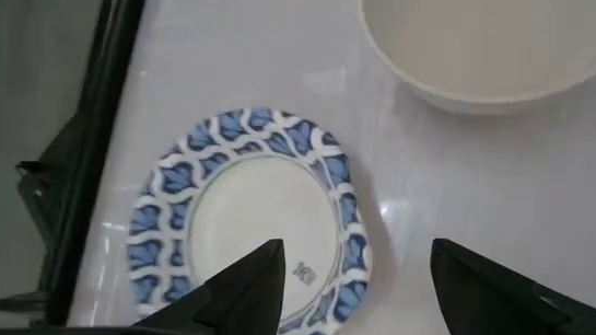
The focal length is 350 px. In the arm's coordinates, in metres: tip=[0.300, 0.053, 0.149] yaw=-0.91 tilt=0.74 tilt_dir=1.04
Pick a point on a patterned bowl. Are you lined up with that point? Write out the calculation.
Patterned bowl: at (249, 231)
Spot straight below the gripper: (412, 289)
Offset right in the image ≈ -0.129 m
Offset up in the image ≈ 0.051 m
Image right, in the arm's axes = (cos(yaw), sin(yaw)) = (cos(-0.91), sin(-0.91)) = (0.614, -0.790)
Image up, in the arm's axes = (-sin(yaw), cos(yaw)) = (0.790, 0.614)
Move = offset right * image right + offset up * image up = -0.129 * (0.614, -0.790) + 0.051 * (0.790, 0.614) = (-0.039, 0.133) m
Goal = tip + move = (0.300, 0.053) + (-0.039, 0.133) = (0.261, 0.186) m
Length of the move = sqrt((-0.039)^2 + 0.133^2) = 0.139 m
Lined up (within 0.02 m)? 0.139 >= 0.02, so no
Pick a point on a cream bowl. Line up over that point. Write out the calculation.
Cream bowl: at (506, 44)
Spot straight below the gripper: (412, 289)
Offset right in the image ≈ 0.084 m
Offset up in the image ≈ 0.169 m
Image right, in the arm's axes = (cos(yaw), sin(yaw)) = (cos(-0.91), sin(-0.91)) = (0.614, -0.790)
Image up, in the arm's axes = (-sin(yaw), cos(yaw)) = (0.790, 0.614)
Move = offset right * image right + offset up * image up = 0.084 * (0.614, -0.790) + 0.169 * (0.790, 0.614) = (0.185, 0.037) m
Goal = tip + move = (0.300, 0.053) + (0.185, 0.037) = (0.485, 0.090) m
Length of the move = sqrt(0.185^2 + 0.037^2) = 0.189 m
Already lined up (within 0.02 m)? 0.189 >= 0.02, so no
